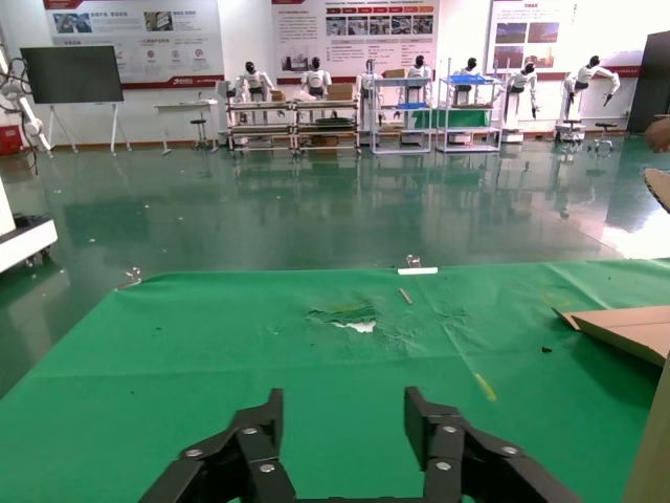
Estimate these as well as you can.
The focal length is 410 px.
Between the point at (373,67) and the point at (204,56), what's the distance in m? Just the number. 2.2
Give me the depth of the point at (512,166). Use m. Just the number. 4.4
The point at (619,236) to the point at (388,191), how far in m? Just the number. 1.8
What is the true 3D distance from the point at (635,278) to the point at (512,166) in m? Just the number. 4.1
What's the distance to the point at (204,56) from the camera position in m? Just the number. 5.3
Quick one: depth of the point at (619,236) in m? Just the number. 2.6
